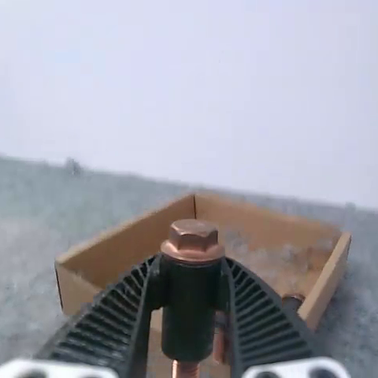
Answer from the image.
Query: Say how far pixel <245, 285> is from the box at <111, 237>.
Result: Around 18.9 cm
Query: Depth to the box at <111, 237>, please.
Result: Around 27.6 cm
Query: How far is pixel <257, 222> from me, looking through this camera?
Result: Around 32.5 cm
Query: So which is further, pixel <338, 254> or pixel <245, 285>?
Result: Pixel <338, 254>
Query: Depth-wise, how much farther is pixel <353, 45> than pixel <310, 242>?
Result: Around 7.1 cm
